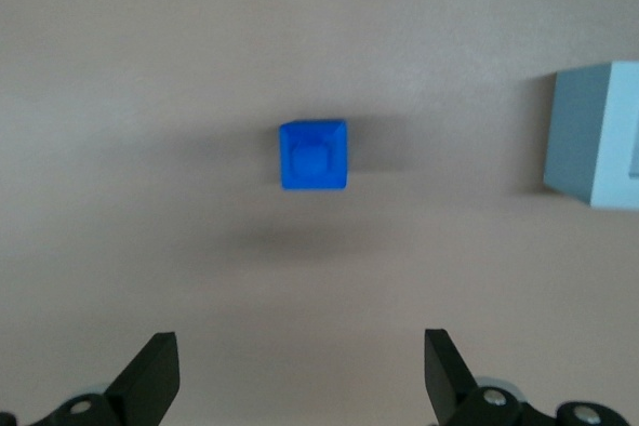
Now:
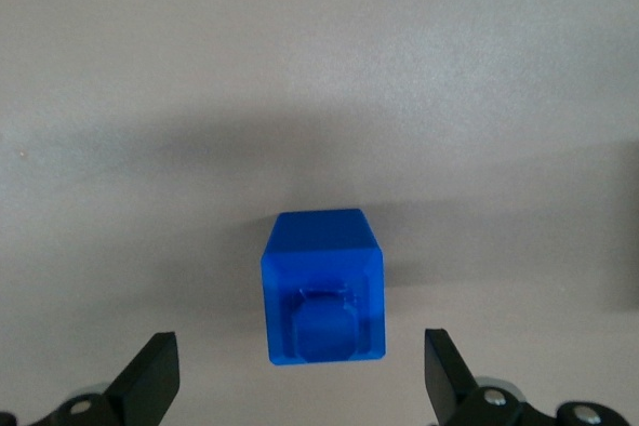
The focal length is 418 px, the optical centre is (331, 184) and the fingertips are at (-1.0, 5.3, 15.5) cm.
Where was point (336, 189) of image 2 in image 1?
[328, 101]
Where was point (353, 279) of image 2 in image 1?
[328, 138]
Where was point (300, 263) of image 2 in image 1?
[298, 127]
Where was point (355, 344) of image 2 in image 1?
[328, 174]
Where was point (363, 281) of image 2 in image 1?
[334, 140]
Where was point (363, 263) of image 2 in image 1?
[334, 130]
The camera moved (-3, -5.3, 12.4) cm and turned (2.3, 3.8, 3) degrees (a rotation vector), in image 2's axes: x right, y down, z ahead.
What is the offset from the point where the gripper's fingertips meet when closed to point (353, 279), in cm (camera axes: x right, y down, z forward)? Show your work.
Match in image 1: (328, 138)
Lens distortion: small
Corrected for the turn = (328, 138) rotated by (-2.3, -3.8, -3) degrees = (298, 156)
Parallax in y = 156 - 279 = -123 px
Pixels from centre = 156 - 184 = -28 px
Depth = (focal length · move down - pixels from centre · move ahead) / parallax = (418 · (-5.3) - (-28) · 12.4) / (-123) = (-2215.4 - (-347.2)) / (-123) = -1868.2 / (-123) = 15.2 cm
Right of the camera = (x - centre x) · depth / focal length = (353 - 331) · 15.2 / 418 = 0.8 cm
Down from the camera = (y - centre y) · depth / focal length = (279 - 184) · 15.2 / 418 = 3.5 cm
Offset = (right, down, depth) - fingertips = (0.8, 3.5, 15.2) - (-1.0, 5.3, 15.5) = (1.8, -1.8, -0.3) cm
Between the fingers? no
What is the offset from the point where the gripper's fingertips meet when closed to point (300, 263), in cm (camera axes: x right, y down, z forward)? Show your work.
Match in image 1: (298, 127)
Lens distortion: small
Corrected for the turn = (298, 127) rotated by (-2.3, -3.8, -3) degrees = (268, 146)
Parallax in y = 146 - 263 = -117 px
Pixels from centre = 146 - 184 = -38 px
Depth = (focal length · move down - pixels from centre · move ahead) / parallax = (418 · (-5.3) - (-38) · 12.4) / (-117) = (-2215.4 - (-471.2)) / (-117) = -1744.2 / (-117) = 14.9 cm
Right of the camera = (x - centre x) · depth / focal length = (300 - 331) · 14.9 / 418 = -1.1 cm
Down from the camera = (y - centre y) · depth / focal length = (263 - 184) · 14.9 / 418 = 2.8 cm
Offset = (right, down, depth) - fingertips = (-1.1, 2.8, 14.9) - (-1.0, 5.3, 15.5) = (-0.1, -2.5, -0.6) cm
Between the fingers? no
